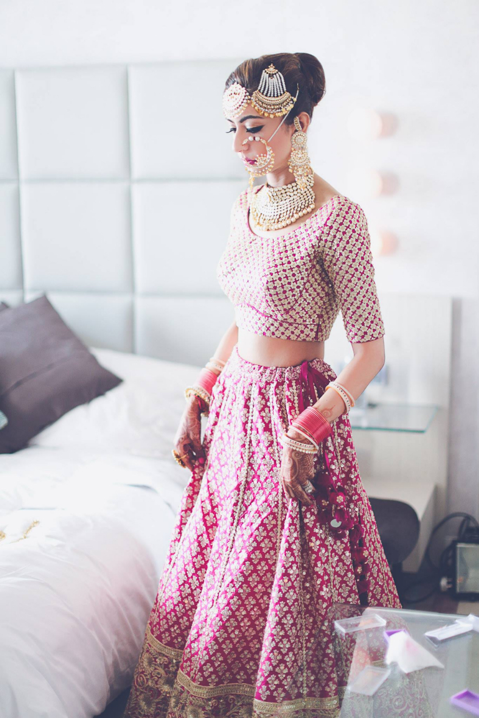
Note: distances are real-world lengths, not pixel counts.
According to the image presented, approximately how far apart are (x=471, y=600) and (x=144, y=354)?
1.46m

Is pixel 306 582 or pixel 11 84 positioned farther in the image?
pixel 11 84

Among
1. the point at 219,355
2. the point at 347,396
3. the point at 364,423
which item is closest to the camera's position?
the point at 347,396

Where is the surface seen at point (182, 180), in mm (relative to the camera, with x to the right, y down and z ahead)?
(-208, -652, 2553)

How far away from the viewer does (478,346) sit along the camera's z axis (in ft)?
7.93

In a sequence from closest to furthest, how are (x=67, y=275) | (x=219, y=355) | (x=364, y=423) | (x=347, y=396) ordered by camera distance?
(x=347, y=396), (x=219, y=355), (x=364, y=423), (x=67, y=275)

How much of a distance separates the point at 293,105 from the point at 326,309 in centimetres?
39

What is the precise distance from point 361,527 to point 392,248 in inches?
52.1

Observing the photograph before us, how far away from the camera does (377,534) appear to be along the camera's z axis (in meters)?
1.44

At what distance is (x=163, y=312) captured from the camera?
266cm

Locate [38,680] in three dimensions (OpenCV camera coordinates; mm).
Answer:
(-362, 579, 1260)

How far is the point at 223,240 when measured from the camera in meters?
2.54

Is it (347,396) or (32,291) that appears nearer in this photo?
(347,396)

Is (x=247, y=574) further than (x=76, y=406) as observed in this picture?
No

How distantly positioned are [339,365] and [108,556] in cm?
116

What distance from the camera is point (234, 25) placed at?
245 centimetres

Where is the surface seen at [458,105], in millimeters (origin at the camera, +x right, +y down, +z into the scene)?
(716, -829, 2285)

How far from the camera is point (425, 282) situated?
242cm

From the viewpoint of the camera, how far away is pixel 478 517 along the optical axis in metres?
2.51

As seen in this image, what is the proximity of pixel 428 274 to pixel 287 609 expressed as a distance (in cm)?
148

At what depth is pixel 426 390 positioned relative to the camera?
244cm

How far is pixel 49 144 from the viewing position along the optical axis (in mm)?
2646

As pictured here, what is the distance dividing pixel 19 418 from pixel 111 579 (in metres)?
0.86
